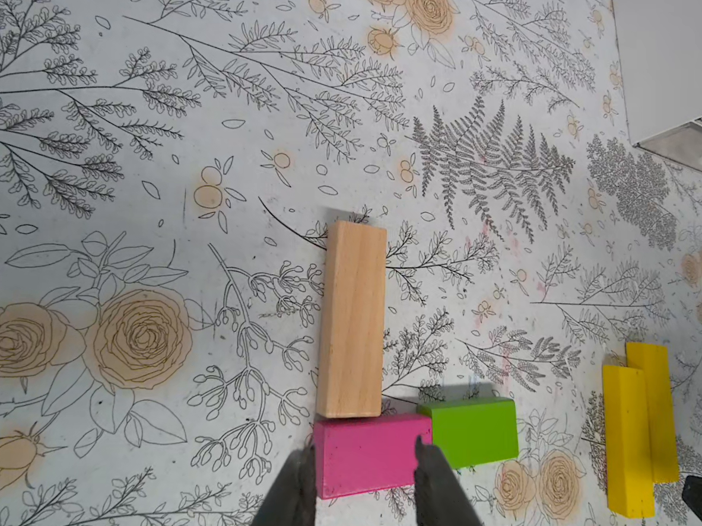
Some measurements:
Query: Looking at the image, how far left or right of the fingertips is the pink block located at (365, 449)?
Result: 4 mm to the right
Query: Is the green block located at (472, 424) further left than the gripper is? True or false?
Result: False
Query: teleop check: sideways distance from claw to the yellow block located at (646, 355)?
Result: 218 mm to the right
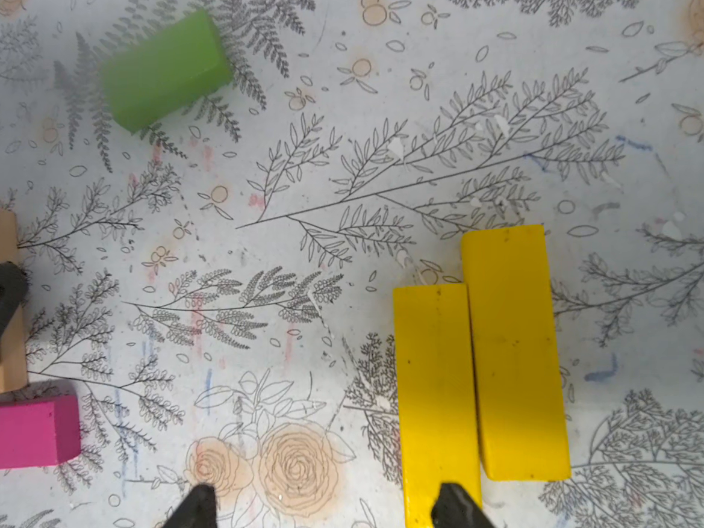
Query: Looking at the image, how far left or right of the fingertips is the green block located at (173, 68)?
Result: 75 mm to the left
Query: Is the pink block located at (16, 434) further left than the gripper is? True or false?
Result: True
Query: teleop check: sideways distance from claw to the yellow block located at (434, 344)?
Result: 42 mm to the right
